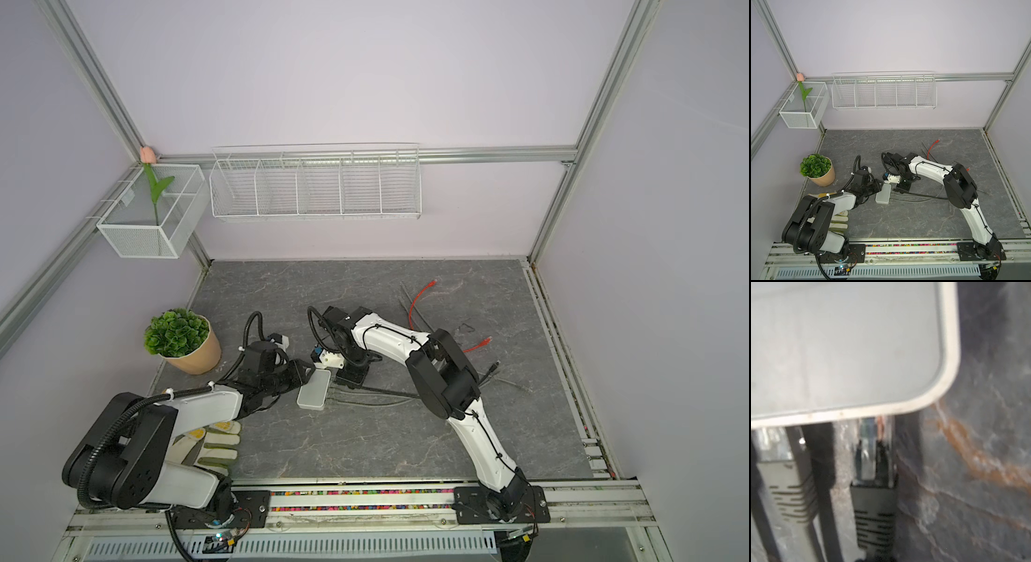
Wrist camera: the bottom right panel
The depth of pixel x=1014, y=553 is 88 mm.
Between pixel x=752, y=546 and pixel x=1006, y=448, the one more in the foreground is pixel x=1006, y=448.
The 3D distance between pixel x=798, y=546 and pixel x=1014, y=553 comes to 78 mm.
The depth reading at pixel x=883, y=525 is 79 mm.
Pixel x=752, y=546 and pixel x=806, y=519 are 43 mm apart.
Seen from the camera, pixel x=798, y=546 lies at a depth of 101 mm.
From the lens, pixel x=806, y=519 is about 82 mm away.
